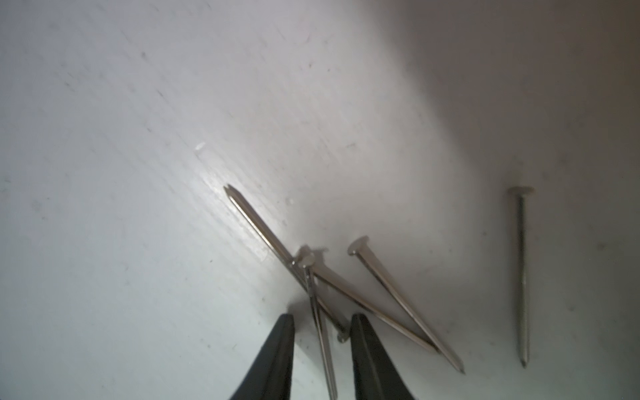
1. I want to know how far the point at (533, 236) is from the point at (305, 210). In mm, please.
82 mm
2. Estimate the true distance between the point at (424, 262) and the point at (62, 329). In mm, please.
158 mm
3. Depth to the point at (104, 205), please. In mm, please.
86 mm
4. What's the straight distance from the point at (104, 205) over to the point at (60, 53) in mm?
49 mm
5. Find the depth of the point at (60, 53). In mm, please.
75 mm
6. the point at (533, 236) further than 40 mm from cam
Yes
